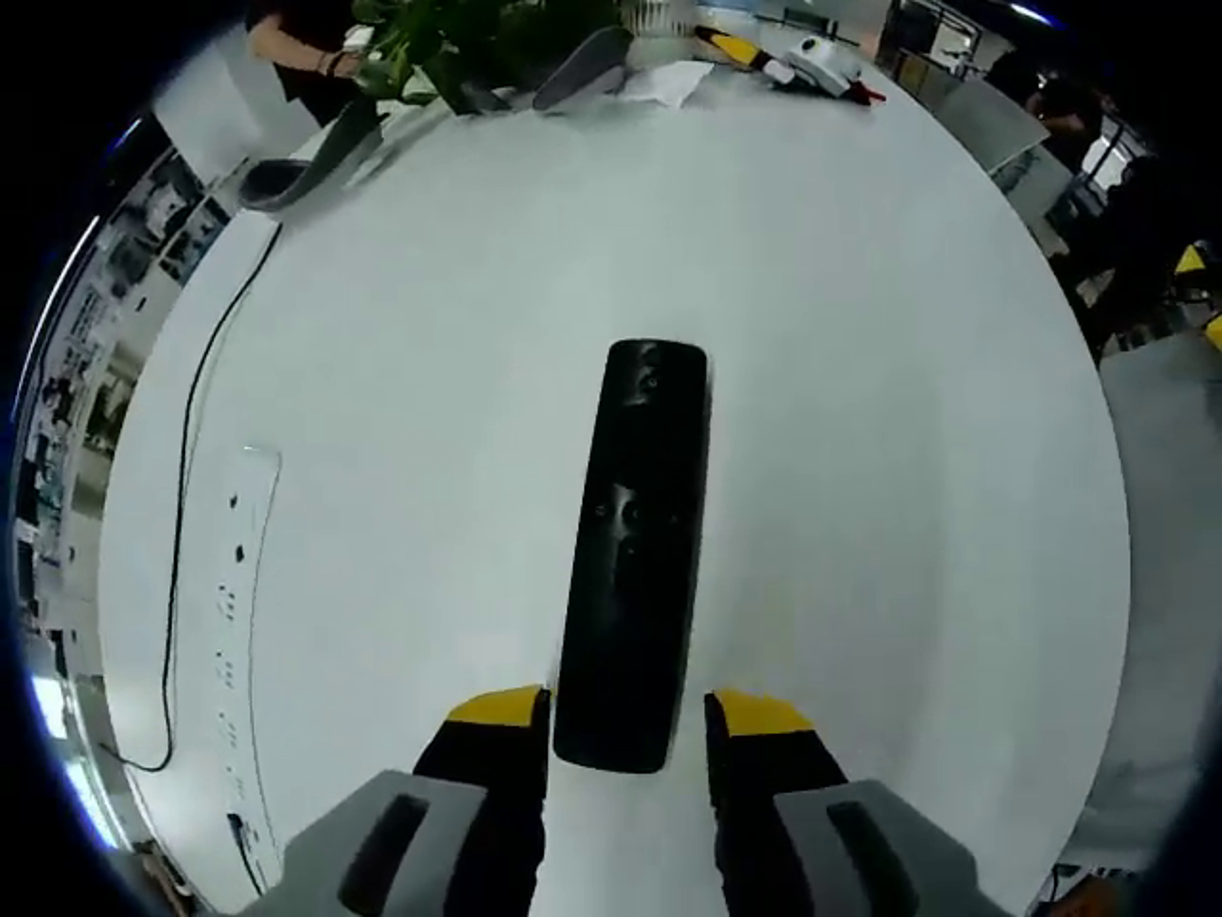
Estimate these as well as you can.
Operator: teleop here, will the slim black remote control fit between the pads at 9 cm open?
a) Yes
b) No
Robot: a)
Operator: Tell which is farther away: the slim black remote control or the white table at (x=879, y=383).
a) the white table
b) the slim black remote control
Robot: a)
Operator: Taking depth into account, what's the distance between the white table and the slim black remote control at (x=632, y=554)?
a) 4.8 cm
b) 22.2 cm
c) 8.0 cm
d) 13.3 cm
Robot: d)
